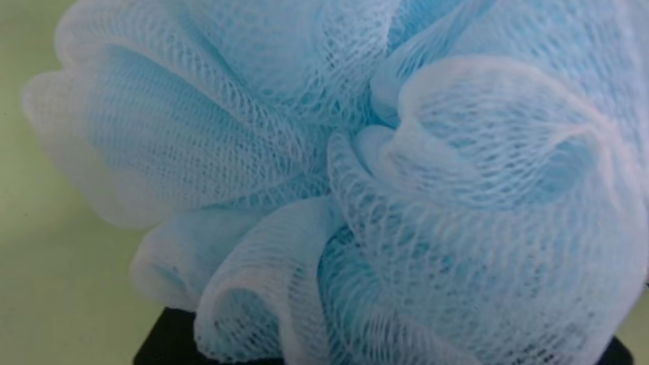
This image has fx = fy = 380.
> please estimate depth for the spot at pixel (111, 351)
It's about 14.5 cm away.
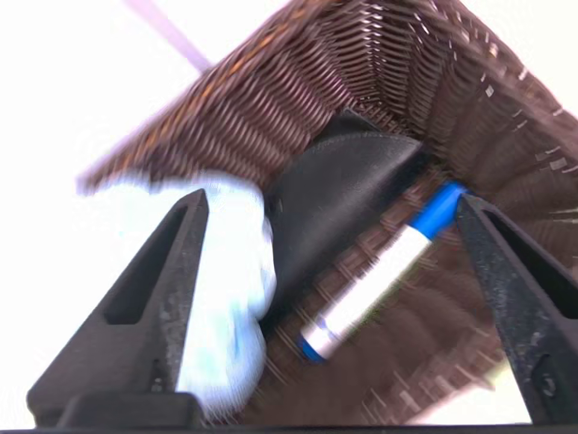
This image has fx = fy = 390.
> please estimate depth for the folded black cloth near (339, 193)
It's about 24.8 cm away.
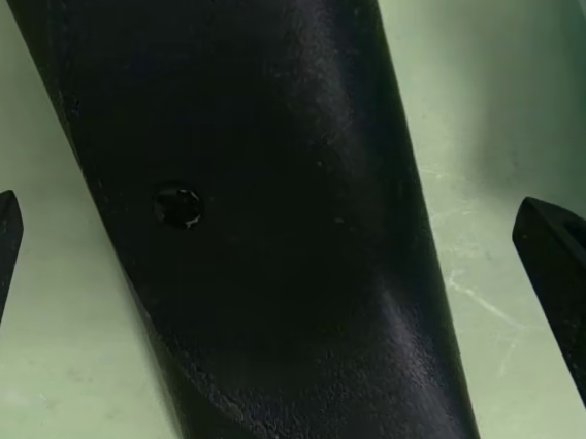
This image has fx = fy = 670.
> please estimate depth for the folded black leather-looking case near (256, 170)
It's about 13.1 cm away.
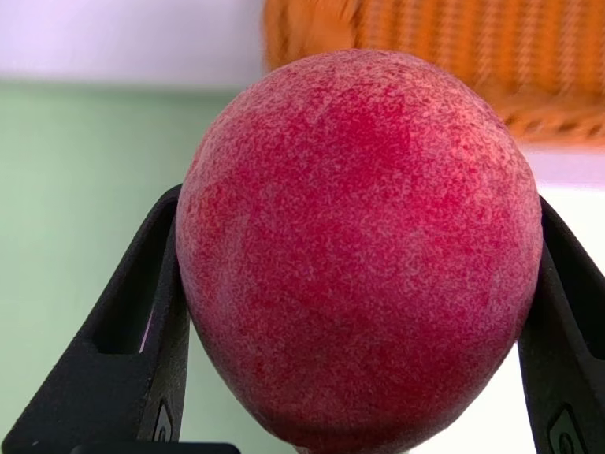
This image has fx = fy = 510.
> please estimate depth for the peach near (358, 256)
It's about 7.5 cm away.
